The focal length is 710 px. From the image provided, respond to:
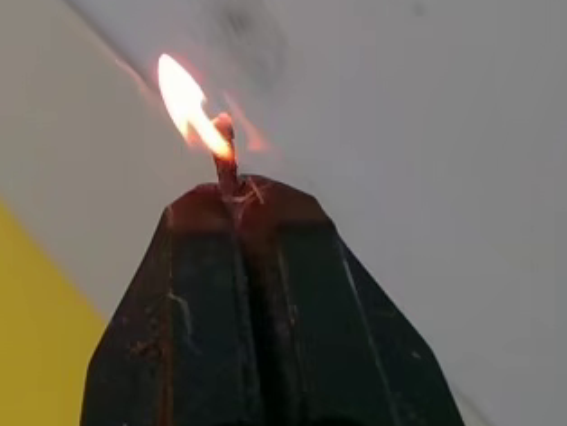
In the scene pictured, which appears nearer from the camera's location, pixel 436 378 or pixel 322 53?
pixel 436 378

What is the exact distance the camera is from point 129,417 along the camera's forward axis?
0.204 feet

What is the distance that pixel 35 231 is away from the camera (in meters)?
0.443

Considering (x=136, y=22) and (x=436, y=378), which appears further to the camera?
(x=136, y=22)

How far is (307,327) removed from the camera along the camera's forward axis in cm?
6.9

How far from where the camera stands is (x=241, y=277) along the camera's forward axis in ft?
0.244

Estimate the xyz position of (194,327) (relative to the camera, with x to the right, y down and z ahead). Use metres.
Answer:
(-0.009, 0.011, 0.068)

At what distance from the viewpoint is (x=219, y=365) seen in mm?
65

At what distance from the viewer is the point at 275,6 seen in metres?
0.647

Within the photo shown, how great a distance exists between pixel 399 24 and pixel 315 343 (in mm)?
587

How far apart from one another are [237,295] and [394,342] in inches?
0.61

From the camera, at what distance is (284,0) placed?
0.643 m

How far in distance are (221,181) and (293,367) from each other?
35mm

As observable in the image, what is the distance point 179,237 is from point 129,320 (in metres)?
0.012

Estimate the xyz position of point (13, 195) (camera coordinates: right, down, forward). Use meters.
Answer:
(-0.178, -0.010, 0.451)

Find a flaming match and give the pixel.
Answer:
(223, 154)

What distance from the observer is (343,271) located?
7.5 centimetres
